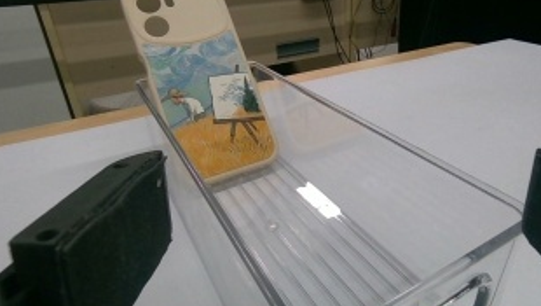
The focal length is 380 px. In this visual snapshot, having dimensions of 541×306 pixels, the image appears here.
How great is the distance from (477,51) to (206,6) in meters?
0.47

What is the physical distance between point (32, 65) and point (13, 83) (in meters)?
0.08

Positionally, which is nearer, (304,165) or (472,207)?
(472,207)

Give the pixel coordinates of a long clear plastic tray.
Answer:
[388, 280]

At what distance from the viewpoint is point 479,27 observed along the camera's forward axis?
141.0 centimetres

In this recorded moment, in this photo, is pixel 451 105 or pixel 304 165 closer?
pixel 304 165

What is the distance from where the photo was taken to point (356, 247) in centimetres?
22.3

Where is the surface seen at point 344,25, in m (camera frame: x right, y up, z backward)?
(0.337, 0.576, -1.669)

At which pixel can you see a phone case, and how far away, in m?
(199, 81), 0.295 m

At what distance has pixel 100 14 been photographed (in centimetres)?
127.7

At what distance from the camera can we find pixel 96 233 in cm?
6.8

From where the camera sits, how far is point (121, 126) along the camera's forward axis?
1.345ft

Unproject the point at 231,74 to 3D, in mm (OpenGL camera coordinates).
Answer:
(-31, 63, -305)

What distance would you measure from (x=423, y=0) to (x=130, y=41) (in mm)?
1116

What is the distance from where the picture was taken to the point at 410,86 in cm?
46.0

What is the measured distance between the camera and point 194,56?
0.30 m

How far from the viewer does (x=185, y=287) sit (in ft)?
0.70

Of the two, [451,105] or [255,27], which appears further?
[255,27]

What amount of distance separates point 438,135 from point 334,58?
1.49 metres
